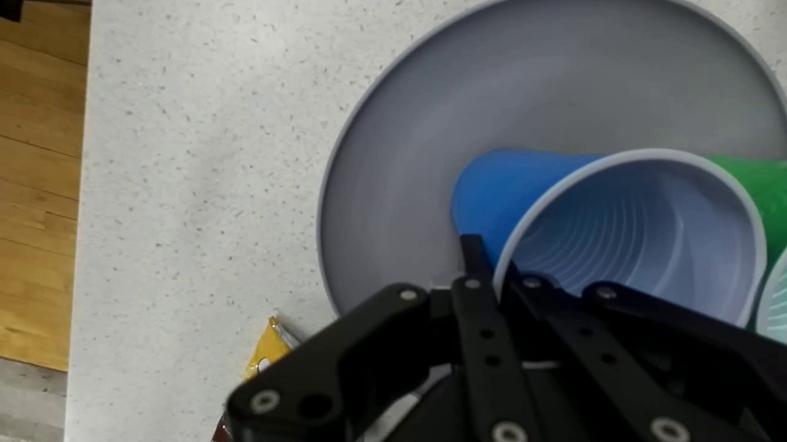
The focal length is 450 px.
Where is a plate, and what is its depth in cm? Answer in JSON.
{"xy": [387, 215], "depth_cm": 26.0}
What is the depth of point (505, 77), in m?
0.23
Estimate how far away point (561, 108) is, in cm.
23.8
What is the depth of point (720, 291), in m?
0.16
